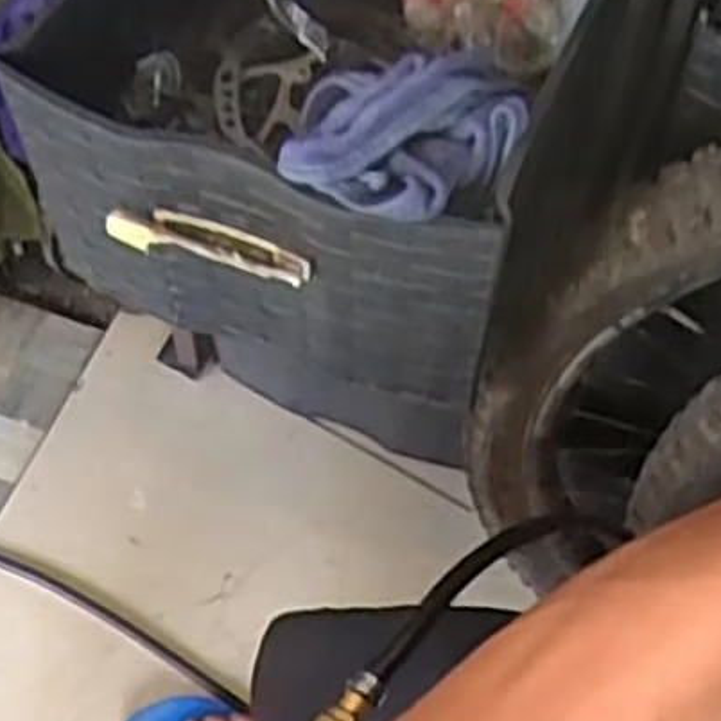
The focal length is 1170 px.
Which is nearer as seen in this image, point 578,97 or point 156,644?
point 578,97

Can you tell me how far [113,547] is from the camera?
1.12m

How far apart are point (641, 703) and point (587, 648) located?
0.03 meters

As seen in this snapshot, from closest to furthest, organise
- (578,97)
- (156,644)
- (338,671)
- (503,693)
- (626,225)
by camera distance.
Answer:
1. (503,693)
2. (338,671)
3. (626,225)
4. (578,97)
5. (156,644)

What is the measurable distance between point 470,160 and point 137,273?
240mm

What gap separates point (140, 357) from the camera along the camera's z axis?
1.24m

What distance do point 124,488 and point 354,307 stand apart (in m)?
0.55

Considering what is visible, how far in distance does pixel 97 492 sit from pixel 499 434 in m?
0.49

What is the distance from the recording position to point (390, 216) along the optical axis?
0.59 metres

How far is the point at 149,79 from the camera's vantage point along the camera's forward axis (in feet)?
2.21

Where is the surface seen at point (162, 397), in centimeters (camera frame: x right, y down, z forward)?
(-20.7, 3.9, 121.9)

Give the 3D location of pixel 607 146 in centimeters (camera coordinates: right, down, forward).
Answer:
(17.2, -14.8, 84.3)

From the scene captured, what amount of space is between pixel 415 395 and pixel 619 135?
245 millimetres

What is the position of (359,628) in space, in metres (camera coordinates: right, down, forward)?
(0.000, 0.141, 0.605)

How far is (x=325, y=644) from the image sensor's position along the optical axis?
595 mm

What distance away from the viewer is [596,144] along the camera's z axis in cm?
84.2

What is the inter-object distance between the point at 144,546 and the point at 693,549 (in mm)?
799

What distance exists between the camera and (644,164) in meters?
0.86

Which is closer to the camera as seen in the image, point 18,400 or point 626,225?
point 626,225

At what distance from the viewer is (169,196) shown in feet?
2.19

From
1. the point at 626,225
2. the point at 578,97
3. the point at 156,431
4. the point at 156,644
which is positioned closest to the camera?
the point at 626,225

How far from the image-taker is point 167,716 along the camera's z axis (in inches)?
39.80

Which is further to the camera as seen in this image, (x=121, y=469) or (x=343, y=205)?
(x=121, y=469)
